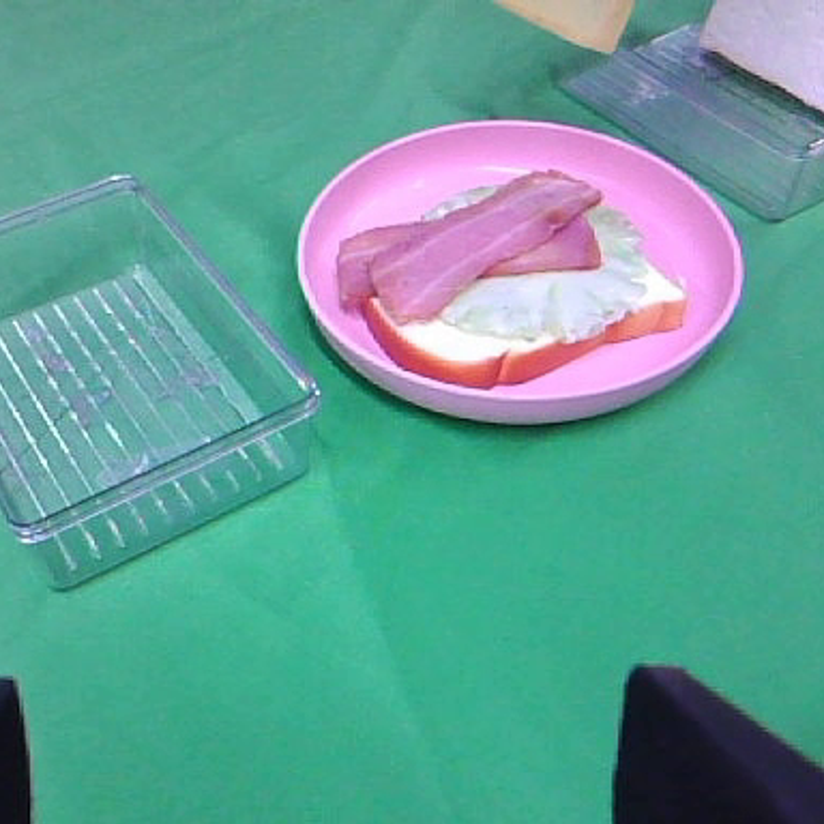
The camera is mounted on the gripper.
### What distance along the pointing axis separates the jaws from the green cloth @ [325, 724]?
The gripper's remaining advance to be level with the green cloth is 8.9 inches.

